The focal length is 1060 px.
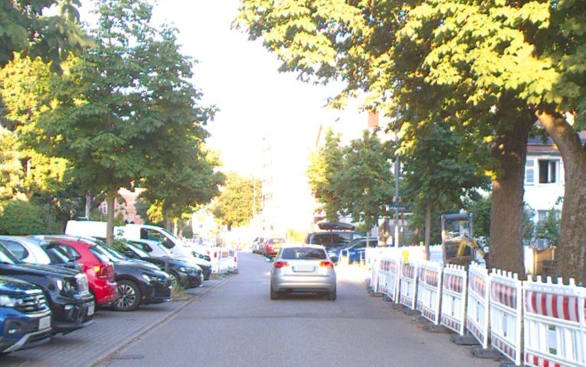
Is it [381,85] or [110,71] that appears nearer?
[381,85]

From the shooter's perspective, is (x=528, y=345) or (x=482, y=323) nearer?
(x=528, y=345)

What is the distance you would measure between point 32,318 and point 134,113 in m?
17.0

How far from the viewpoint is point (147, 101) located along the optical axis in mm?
27625

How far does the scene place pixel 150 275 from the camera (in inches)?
906

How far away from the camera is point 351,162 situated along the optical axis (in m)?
57.6

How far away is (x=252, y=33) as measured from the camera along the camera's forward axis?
70.1ft

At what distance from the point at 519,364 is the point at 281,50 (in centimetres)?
932

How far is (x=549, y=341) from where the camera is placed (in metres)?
12.0

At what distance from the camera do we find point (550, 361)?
1175cm

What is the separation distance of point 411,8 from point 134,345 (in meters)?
9.98

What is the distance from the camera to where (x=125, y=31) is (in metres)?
28.5

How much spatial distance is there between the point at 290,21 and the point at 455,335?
6511mm

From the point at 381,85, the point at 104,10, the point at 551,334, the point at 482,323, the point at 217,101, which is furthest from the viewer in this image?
the point at 217,101

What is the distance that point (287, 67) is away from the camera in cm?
2129

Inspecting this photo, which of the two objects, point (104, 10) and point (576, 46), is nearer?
point (576, 46)

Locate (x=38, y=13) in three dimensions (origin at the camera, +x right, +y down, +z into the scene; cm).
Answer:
(-309, -196, 1325)

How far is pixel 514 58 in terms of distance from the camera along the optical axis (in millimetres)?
18967

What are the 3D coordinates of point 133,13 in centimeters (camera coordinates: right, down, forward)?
(-422, -428, 2862)

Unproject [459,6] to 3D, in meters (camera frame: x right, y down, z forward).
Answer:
(2.91, -2.94, 18.49)

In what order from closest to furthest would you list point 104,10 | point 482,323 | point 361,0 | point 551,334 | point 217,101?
point 551,334, point 482,323, point 361,0, point 104,10, point 217,101

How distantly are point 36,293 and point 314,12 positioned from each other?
9.93 metres

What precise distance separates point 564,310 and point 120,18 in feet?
64.4
